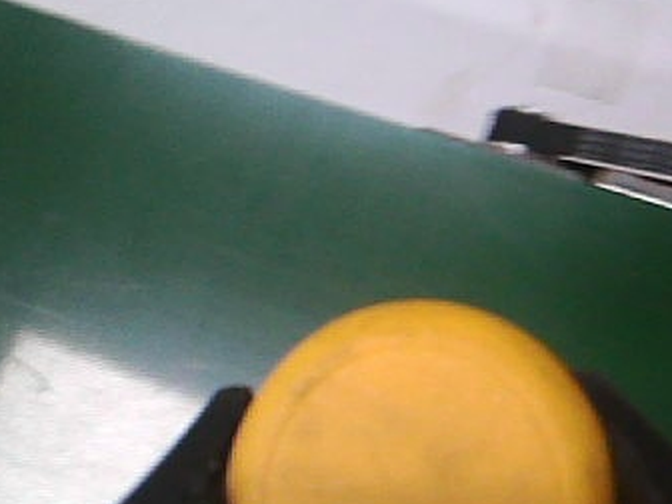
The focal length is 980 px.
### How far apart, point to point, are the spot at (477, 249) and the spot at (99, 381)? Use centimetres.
About 10.0cm.

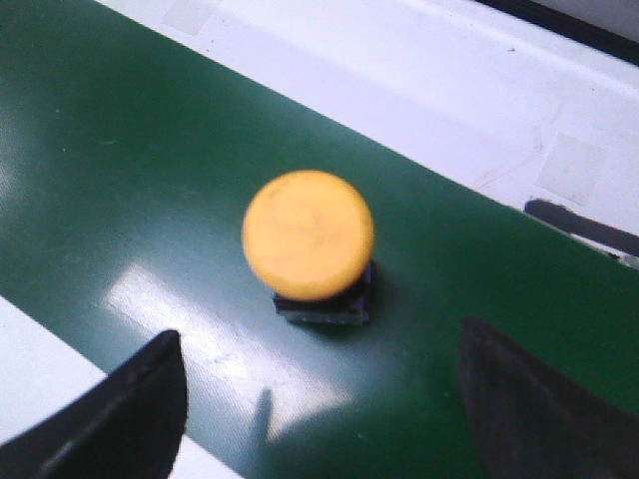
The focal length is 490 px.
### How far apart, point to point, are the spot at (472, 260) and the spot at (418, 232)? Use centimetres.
About 2.5cm.

